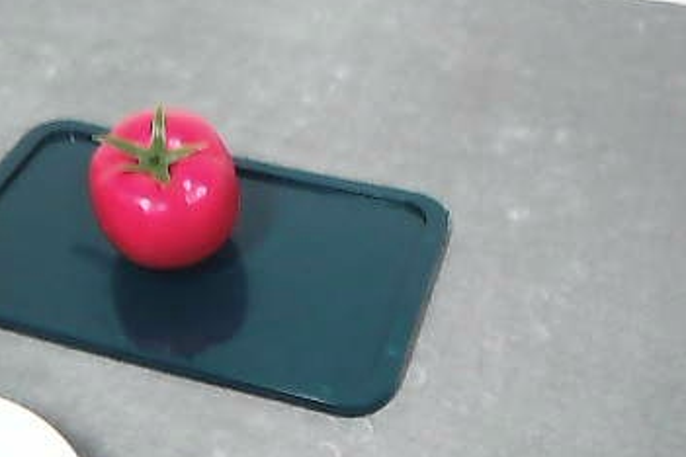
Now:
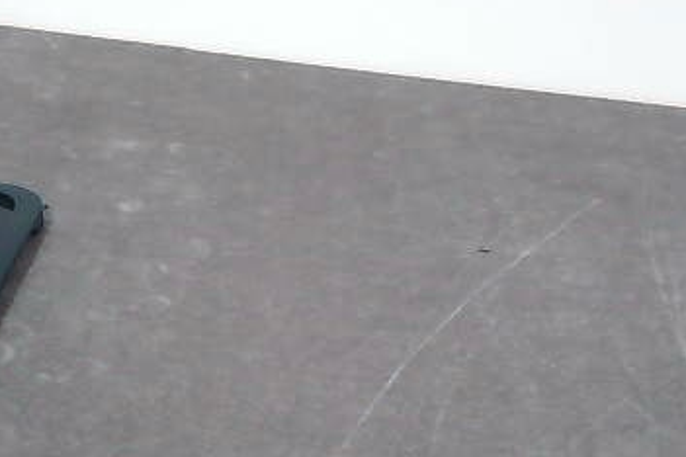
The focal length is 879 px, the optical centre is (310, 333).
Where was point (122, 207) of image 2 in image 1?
[511, 216]
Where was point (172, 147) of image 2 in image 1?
[560, 137]
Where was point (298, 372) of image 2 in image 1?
[655, 426]
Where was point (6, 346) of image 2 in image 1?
[419, 369]
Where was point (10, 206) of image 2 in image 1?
[423, 220]
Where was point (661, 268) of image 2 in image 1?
out of view
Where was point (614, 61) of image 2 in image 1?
out of view
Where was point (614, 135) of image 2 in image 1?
out of view
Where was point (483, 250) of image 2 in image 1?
out of view
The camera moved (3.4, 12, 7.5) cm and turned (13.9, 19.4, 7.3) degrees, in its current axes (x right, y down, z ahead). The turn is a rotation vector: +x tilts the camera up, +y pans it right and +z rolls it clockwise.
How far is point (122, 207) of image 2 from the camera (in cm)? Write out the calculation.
In image 1: (511, 216)
Lens distortion: small
Corrected for the turn = (511, 216) rotated by (-13.9, -19.4, -7.3) degrees = (206, 427)
Disparity in y = 427 - 207 = 220 px
Pixels from centre = 427 - 333 = 94 px
Depth = (focal length * move down - pixels from centre * move ahead) / disparity = (879 * 12 - 94 * 7.5) / 220 = (10548 - 705) / 220 = 9843 / 220 = 44.7 cm
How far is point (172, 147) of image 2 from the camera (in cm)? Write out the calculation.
In image 1: (560, 137)
Lens distortion: small
Corrected for the turn = (560, 137) rotated by (-13.9, -19.4, -7.3) degrees = (241, 348)
Disparity in y = 348 - 147 = 201 px
Pixels from centre = 348 - 333 = 15 px
Depth = (focal length * move down - pixels from centre * move ahead) / disparity = (879 * 12 - 15 * 7.5) / 201 = (10548 - 112.5) / 201 = 10435.5 / 201 = 51.9 cm
